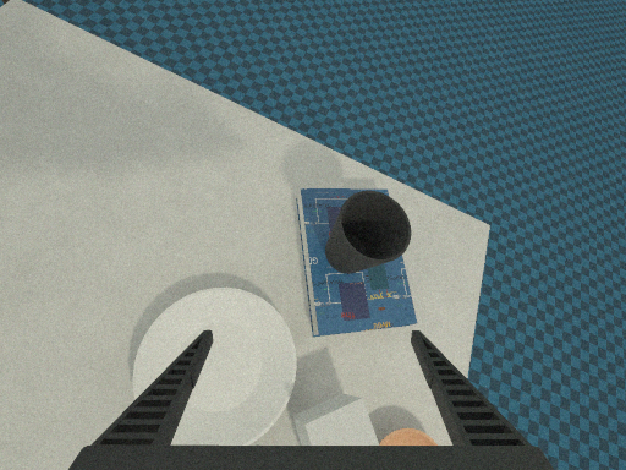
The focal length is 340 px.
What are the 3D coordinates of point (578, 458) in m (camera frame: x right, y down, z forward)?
(1.093, 0.917, 1.385)

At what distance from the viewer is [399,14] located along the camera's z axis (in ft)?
7.032

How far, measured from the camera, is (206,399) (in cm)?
33.9

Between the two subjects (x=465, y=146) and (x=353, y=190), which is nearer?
(x=353, y=190)

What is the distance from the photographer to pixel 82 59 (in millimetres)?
445

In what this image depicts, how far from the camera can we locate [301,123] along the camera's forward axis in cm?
164.7

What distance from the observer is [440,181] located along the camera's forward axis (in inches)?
68.18

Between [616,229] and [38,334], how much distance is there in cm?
256.9

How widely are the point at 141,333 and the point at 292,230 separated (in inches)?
8.03

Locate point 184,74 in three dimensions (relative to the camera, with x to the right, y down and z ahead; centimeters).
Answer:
(-60.5, -75.4, 158.0)

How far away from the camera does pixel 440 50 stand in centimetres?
211.4

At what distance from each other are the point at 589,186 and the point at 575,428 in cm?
135.8

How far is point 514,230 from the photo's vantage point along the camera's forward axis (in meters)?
1.736

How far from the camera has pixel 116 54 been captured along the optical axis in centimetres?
46.1

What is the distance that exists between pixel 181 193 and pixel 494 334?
1.530m

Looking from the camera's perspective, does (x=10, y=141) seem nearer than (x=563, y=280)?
Yes

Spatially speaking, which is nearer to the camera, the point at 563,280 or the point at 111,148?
the point at 111,148
